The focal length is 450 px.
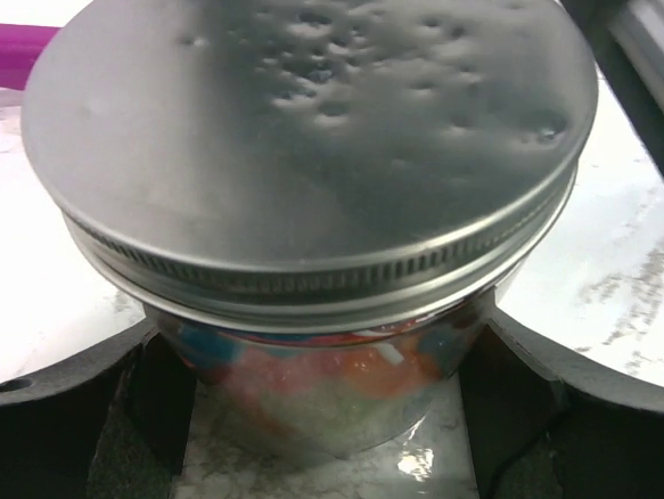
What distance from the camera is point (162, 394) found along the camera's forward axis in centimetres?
10.7

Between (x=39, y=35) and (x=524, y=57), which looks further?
(x=39, y=35)

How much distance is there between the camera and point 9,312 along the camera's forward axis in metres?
0.147

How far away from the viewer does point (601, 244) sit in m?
0.160

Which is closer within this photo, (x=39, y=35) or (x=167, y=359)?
(x=167, y=359)

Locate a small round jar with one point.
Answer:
(252, 428)

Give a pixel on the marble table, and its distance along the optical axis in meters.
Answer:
(23, 268), 0.156 meters

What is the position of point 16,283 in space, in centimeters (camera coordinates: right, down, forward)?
(-10.8, 1.2, 15.3)

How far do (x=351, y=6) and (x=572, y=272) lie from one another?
0.126 meters

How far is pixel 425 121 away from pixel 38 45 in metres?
0.204

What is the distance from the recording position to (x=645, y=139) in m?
0.189

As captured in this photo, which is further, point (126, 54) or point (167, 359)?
point (167, 359)

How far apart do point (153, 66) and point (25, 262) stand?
13.1 cm

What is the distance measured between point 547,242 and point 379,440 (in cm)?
9.5

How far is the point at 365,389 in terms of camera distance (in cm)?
7.1

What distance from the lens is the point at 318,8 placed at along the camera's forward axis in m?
0.069

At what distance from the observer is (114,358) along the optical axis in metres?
0.091

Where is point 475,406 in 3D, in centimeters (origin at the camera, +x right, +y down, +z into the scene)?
(4.1, 4.5, 12.7)

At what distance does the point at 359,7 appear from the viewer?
0.225 ft

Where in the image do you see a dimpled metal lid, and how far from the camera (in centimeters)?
(309, 121), 5.3 centimeters
